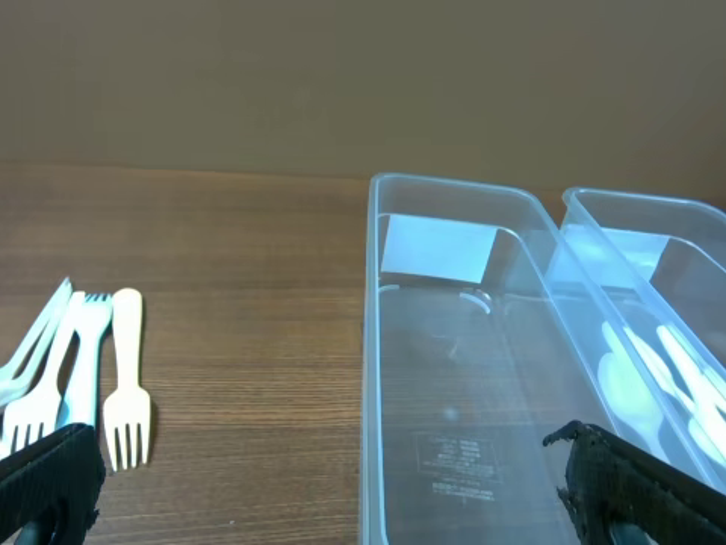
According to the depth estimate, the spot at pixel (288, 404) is 310 mm from the camera.
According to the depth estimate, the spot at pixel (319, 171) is 613 mm from the camera.
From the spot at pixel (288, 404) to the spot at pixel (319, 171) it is 368 mm.
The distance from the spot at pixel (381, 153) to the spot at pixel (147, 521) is 480 mm.
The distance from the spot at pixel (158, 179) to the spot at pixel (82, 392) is 331 mm.
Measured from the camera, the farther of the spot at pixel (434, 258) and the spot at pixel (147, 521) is the spot at pixel (434, 258).
